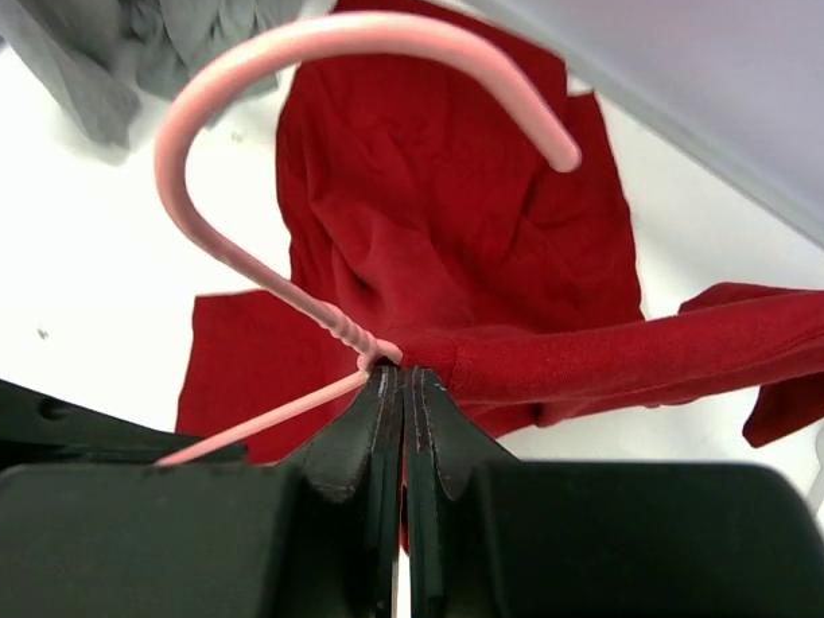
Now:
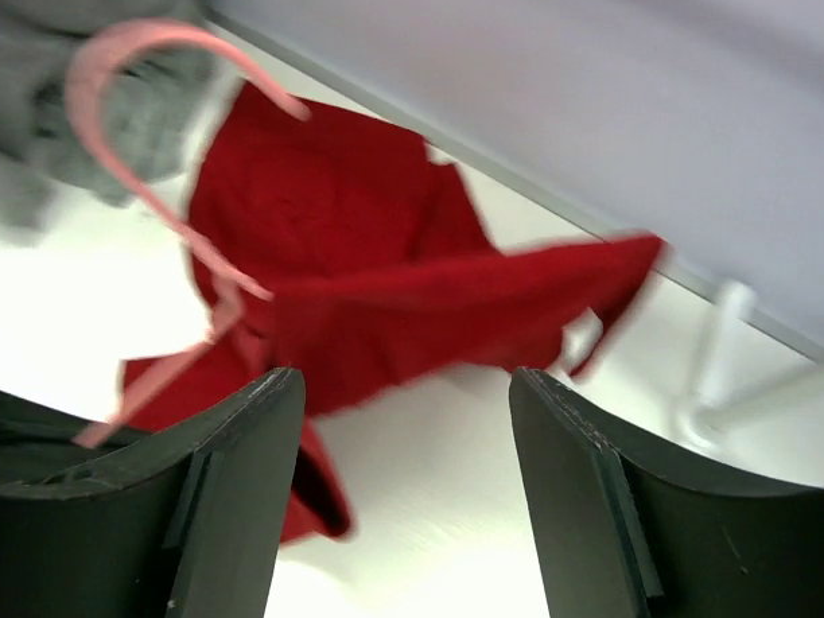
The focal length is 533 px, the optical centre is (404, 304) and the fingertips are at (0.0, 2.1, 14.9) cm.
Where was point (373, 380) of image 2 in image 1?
[519, 422]
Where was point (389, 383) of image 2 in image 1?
[532, 424]
